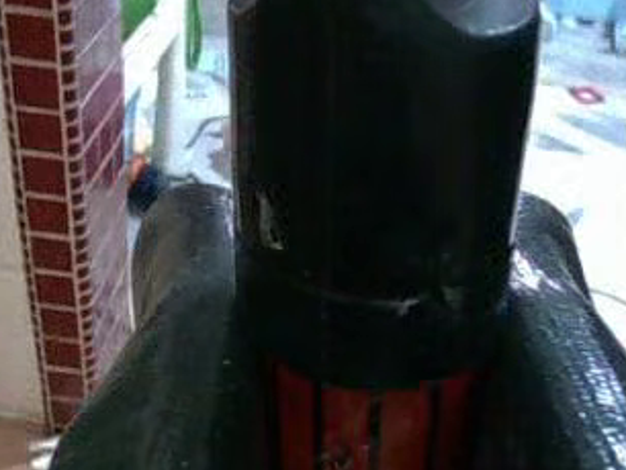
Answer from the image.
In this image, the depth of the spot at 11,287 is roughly 92.2 centimeters.
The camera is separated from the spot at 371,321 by 6.5 centimeters.
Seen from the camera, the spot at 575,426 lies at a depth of 6.1 centimeters.
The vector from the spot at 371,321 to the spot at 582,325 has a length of 1.9 centimeters.
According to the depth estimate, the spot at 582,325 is 7.1 centimeters from the camera.
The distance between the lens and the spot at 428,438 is 7.3 centimeters.
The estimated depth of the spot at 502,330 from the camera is 7.2 centimeters.
